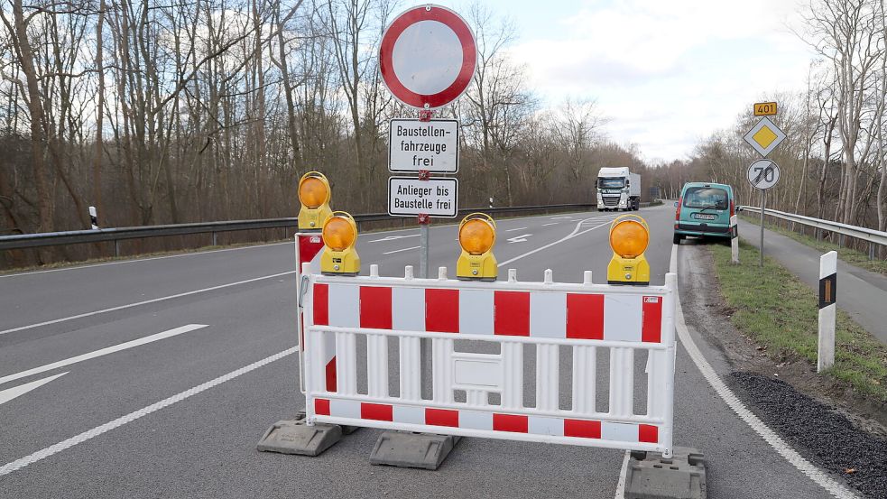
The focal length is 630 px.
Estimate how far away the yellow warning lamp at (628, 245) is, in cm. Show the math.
Opposite edges: (630, 214), (628, 285)
Physical size ≈ 39.8 cm
Apparent size = √((630 − 628)² + (285 − 214)²) = 71 px
Depth = focal length × physical size ÷ apparent size = 630 × 39.8 ÷ 71 = 353.2 cm
